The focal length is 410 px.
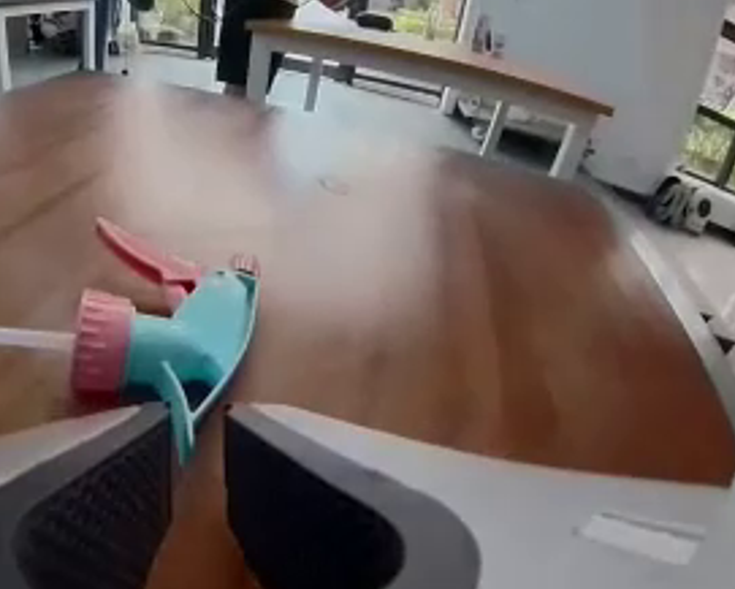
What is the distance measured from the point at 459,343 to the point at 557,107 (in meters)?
1.06

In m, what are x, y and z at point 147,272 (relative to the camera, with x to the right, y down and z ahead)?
(-0.088, -0.006, 0.152)

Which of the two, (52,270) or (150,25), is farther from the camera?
(150,25)

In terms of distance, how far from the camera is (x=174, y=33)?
11.202ft

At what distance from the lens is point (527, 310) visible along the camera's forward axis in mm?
227

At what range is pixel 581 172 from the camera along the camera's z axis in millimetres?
3467

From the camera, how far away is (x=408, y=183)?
31.4 cm

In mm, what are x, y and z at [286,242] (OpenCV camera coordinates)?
(-41, -26, 212)

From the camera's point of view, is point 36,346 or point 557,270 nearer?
point 36,346

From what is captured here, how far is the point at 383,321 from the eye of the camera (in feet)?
0.62

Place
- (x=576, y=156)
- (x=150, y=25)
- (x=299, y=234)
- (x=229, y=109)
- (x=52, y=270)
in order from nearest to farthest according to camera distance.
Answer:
(x=52, y=270) < (x=299, y=234) < (x=229, y=109) < (x=576, y=156) < (x=150, y=25)

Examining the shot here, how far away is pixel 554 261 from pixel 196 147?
0.850 feet

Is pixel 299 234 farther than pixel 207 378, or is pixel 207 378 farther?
pixel 299 234

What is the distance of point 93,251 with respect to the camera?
15.9 centimetres

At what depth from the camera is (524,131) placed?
11.118 ft

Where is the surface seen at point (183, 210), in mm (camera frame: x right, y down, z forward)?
(-99, -45, 206)

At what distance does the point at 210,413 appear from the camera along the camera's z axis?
129mm

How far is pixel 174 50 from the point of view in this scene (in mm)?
3510

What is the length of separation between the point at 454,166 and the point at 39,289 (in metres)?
0.33

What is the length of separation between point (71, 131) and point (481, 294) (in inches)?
12.18

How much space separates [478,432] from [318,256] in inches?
4.26

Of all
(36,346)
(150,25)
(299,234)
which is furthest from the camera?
(150,25)

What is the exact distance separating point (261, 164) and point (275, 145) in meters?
0.04
